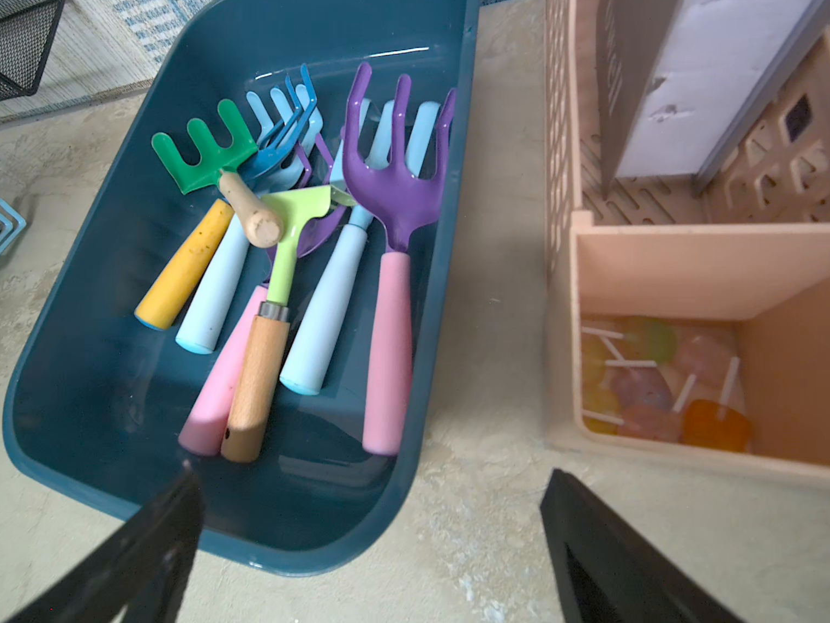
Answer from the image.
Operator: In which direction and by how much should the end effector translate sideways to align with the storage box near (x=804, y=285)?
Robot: Right by 15.3 cm.
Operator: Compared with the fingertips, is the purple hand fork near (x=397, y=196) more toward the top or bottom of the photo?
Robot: Top.
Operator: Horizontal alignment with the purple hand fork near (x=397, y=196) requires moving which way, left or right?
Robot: Right.
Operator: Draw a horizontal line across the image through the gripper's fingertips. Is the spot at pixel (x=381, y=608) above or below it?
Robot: Below.
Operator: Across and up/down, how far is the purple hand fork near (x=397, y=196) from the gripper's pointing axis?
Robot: Right by 1.2 cm, up by 3.5 cm.
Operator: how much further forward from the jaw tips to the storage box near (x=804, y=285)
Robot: About 5.8 cm.
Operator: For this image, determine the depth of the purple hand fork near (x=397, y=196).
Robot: About 23.5 cm.
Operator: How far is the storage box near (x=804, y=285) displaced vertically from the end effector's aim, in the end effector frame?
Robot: Up by 3.2 cm.
